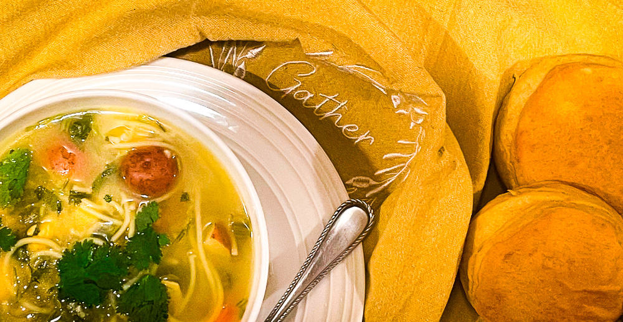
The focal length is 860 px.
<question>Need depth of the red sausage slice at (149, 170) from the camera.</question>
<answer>The red sausage slice at (149, 170) sits about 382 millimeters away.</answer>
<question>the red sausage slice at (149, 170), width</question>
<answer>The red sausage slice at (149, 170): about 25 millimeters.</answer>
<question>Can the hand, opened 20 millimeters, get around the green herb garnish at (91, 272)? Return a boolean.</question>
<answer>false</answer>
